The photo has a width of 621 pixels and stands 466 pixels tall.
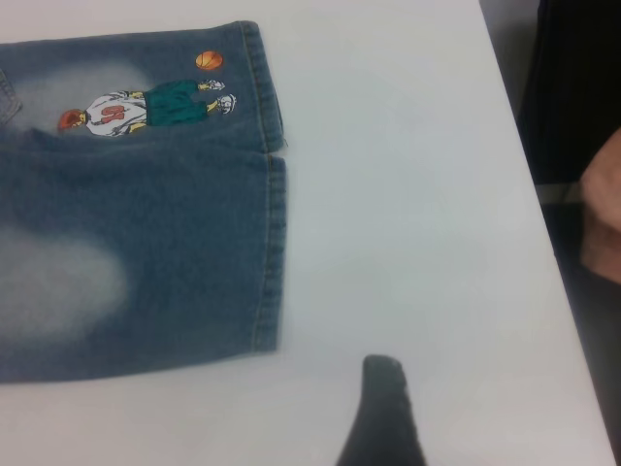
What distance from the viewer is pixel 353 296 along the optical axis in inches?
17.99

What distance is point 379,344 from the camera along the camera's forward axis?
0.435m

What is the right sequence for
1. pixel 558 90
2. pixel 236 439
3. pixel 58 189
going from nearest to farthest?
pixel 236 439 → pixel 58 189 → pixel 558 90

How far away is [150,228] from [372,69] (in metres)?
0.276

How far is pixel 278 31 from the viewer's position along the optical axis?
0.641 m

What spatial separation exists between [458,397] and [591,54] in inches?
19.59

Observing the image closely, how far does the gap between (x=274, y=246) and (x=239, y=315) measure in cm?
6.7

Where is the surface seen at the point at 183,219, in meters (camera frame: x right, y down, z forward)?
(-0.103, -0.016, 0.500)

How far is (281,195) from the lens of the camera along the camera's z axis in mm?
512

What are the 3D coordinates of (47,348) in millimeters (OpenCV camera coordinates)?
(-192, 82, 444)

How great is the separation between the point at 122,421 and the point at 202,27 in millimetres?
434

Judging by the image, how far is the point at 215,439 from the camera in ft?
1.316

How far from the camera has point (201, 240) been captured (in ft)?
1.603

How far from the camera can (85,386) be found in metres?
0.426

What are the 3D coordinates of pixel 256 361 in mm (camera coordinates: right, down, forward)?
(-35, 90, 429)

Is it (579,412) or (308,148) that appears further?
(308,148)

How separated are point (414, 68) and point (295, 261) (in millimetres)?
255

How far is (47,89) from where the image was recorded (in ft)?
1.990

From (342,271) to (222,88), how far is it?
9.48 inches

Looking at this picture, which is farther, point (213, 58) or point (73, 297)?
point (213, 58)

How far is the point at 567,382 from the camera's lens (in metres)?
0.418

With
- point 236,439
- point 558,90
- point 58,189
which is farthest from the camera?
point 558,90

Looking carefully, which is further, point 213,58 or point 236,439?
point 213,58
